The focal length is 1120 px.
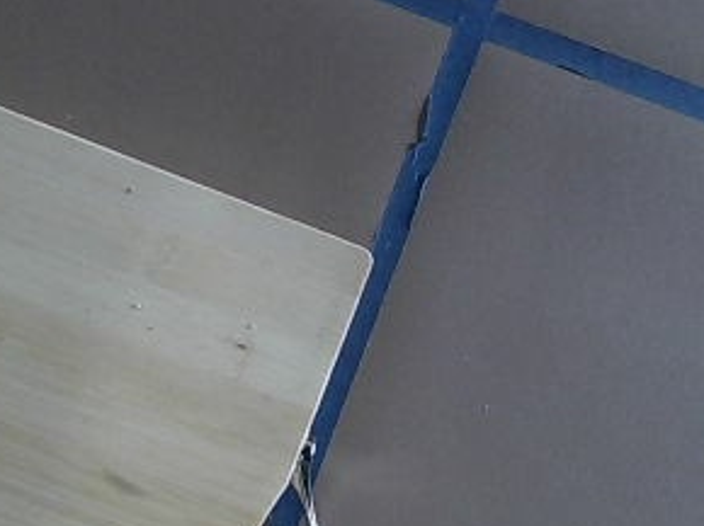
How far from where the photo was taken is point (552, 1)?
387 mm

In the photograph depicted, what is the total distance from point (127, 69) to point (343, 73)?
0.233 feet

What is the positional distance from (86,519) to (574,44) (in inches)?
8.87

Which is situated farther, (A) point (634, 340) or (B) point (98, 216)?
(A) point (634, 340)

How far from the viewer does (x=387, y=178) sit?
0.379 m

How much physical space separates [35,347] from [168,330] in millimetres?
44

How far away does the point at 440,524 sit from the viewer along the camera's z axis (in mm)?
379

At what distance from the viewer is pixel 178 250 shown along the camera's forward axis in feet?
1.189

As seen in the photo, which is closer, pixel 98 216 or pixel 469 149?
pixel 98 216

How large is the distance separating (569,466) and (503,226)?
0.277 ft

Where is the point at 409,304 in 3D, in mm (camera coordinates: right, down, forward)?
(19, 14, 379)

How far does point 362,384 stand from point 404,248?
47 millimetres

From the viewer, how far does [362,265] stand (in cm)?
36.9

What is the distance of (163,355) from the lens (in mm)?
360

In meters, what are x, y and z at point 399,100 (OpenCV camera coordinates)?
(0.015, -0.054, 0.380)

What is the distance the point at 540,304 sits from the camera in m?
0.385

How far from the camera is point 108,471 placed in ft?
1.172

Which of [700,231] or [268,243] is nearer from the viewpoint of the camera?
[268,243]

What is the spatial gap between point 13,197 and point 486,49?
0.535 feet

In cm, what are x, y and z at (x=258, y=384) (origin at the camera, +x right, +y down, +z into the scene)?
(-3.0, 4.0, 36.4)

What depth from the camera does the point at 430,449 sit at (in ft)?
1.244
